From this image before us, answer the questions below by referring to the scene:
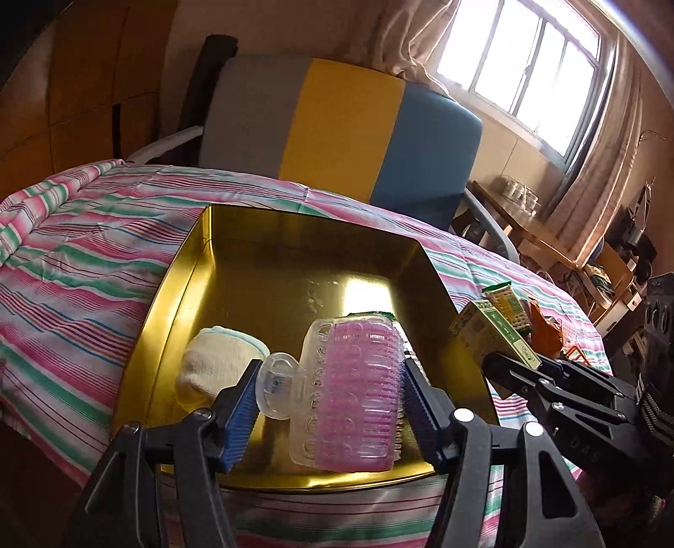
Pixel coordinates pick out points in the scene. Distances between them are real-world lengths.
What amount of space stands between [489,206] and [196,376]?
4.659ft

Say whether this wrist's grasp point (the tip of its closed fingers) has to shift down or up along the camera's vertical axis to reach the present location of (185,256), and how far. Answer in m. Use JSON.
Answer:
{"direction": "up", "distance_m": 0.072}

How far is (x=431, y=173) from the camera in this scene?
88.1 centimetres

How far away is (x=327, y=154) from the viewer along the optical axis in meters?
0.87

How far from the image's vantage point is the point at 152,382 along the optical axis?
15.7 cm

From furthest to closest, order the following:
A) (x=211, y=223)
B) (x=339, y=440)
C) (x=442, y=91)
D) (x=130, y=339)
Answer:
1. (x=442, y=91)
2. (x=211, y=223)
3. (x=130, y=339)
4. (x=339, y=440)

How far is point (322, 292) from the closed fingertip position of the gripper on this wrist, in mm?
155

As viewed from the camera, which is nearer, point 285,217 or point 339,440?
point 339,440

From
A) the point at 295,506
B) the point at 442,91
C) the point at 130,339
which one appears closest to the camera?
the point at 295,506

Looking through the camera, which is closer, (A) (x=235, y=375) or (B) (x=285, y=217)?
(A) (x=235, y=375)

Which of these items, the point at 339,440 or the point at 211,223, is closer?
the point at 339,440

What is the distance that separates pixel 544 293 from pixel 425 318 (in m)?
0.47

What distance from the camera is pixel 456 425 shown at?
6.9 cm

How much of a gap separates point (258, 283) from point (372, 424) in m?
0.21

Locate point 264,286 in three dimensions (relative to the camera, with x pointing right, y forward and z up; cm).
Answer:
(-7.0, 26.6, 0.8)

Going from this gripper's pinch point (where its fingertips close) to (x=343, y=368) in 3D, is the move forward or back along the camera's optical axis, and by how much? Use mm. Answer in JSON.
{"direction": "back", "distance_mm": 32}

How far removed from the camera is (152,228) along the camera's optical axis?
11.04 inches

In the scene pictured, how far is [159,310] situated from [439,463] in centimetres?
20.4

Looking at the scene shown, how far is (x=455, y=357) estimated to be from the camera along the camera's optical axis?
228 mm

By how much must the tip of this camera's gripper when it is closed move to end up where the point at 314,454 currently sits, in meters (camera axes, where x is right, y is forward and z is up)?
(-0.006, -0.044, -0.027)

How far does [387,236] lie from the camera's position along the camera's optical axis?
0.32m

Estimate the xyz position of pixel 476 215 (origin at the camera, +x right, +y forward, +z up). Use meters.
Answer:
(0.537, 0.821, 0.295)

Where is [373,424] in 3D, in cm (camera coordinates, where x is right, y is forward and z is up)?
(1.6, 8.8, -4.9)

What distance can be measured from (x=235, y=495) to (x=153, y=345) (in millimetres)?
124

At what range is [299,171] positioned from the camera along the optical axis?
0.91 metres

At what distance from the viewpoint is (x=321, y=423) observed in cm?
9.1

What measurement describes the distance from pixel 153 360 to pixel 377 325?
170 mm
